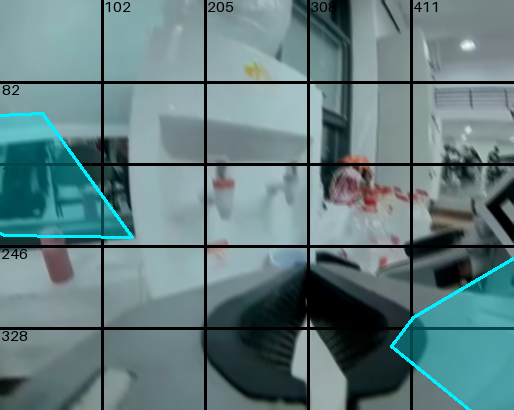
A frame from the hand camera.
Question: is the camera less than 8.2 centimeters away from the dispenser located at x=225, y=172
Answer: no

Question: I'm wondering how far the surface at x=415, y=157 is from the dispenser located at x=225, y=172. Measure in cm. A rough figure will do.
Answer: 148

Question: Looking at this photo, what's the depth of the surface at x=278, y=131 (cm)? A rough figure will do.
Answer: 25

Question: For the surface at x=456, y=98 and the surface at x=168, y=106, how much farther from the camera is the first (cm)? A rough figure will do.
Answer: 321

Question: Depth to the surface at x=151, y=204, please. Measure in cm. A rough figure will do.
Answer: 18

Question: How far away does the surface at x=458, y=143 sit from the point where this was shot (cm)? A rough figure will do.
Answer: 377

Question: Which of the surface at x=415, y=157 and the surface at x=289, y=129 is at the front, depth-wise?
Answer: surface at x=289, y=129

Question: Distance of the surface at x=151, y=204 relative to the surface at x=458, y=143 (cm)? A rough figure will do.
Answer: 819

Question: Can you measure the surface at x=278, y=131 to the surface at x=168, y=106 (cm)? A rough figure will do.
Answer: 15

